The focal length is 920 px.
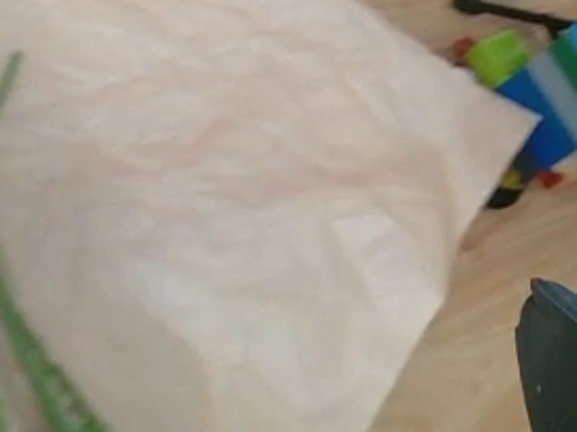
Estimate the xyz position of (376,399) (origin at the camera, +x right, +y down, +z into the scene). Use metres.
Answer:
(0.049, 0.102, 0.518)

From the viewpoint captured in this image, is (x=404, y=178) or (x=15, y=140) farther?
(x=404, y=178)

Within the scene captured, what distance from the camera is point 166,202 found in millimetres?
508

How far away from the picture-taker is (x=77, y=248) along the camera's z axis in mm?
478

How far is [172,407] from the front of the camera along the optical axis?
472 millimetres

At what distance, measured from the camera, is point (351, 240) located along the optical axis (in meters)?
0.539

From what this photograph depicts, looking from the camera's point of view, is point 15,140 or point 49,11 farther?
point 49,11

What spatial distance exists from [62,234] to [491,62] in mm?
309

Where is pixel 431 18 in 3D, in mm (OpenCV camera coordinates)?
(104, -145, 669)

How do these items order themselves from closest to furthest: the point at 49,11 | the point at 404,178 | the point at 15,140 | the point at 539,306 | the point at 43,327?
the point at 539,306 < the point at 43,327 < the point at 15,140 < the point at 49,11 < the point at 404,178

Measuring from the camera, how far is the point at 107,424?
0.449 meters

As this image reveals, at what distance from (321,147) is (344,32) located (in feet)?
0.285

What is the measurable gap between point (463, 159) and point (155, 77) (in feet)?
0.684

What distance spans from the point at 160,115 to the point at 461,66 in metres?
0.239

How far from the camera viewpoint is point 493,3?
0.677m

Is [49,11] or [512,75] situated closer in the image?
[49,11]

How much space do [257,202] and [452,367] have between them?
15.5 cm

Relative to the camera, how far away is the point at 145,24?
1.828 ft

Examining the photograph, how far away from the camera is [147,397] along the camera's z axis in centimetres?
46.8

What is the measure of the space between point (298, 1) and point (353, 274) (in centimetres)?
18.7

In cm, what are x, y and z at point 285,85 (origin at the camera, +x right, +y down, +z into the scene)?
(-0.3, -8.2, 57.6)

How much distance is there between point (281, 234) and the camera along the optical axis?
525mm

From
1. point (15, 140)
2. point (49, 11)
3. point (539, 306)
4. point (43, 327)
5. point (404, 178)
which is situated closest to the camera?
point (539, 306)
